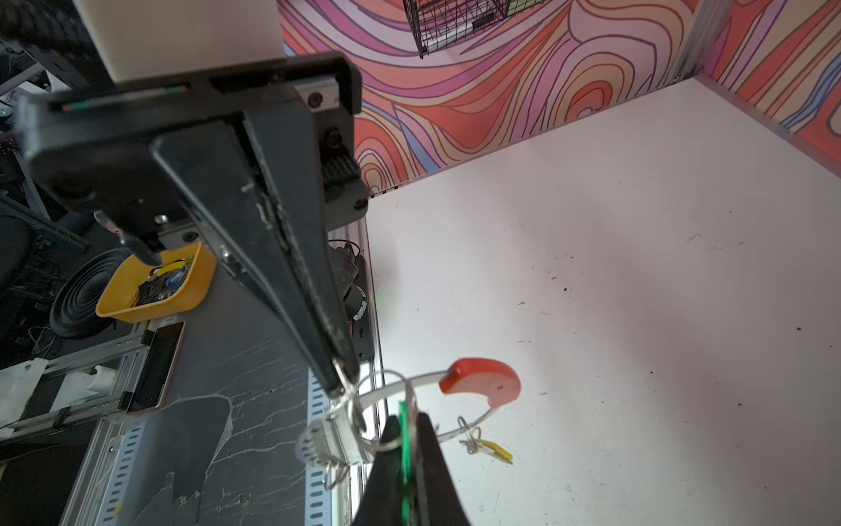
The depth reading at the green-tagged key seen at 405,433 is 8.1 centimetres.
